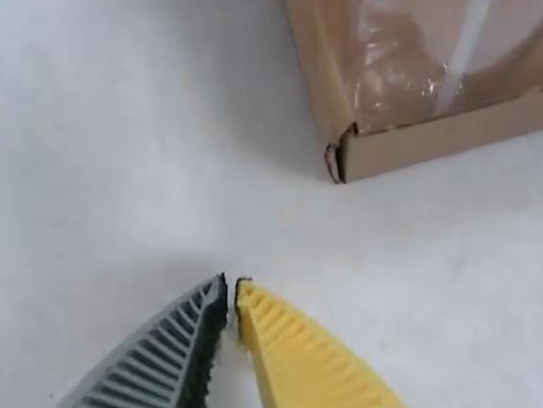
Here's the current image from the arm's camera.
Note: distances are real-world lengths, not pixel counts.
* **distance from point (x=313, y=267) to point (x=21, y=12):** 6 inches.
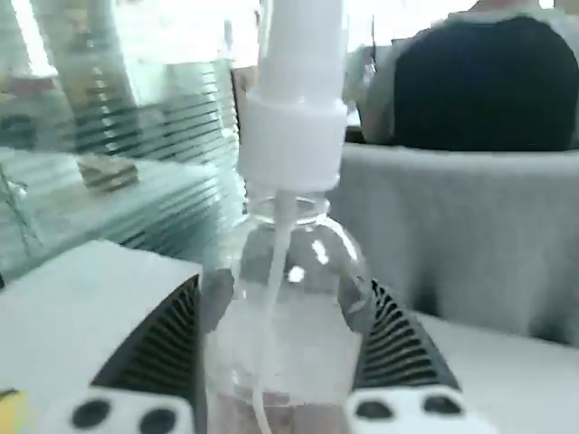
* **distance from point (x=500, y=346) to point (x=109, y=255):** 22 inches.
